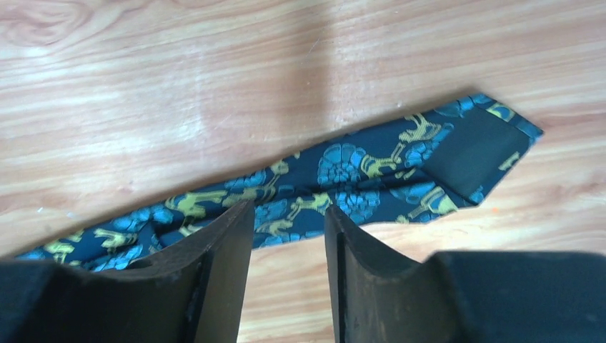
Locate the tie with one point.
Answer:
(343, 172)

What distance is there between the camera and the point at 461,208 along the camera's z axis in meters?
0.194

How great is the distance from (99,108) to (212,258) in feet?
0.449

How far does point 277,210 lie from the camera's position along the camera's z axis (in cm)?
19.7

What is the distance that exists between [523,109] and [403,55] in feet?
0.268

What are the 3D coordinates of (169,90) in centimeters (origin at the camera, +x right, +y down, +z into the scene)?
(-7.1, -4.3, 16.5)

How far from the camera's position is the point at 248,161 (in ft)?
0.623

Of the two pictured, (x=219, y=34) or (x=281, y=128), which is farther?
(x=281, y=128)

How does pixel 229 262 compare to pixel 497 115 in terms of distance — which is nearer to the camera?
pixel 229 262

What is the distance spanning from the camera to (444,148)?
0.601ft

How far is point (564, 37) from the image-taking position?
0.156m

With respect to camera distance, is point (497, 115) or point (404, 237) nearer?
point (497, 115)

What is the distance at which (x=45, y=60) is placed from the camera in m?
0.155

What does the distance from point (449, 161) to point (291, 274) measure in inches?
5.73

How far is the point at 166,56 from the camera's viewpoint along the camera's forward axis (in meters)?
0.156

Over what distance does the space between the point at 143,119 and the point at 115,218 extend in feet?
0.248

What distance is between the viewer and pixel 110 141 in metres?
0.180

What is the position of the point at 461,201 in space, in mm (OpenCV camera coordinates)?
(103, 20, 195)
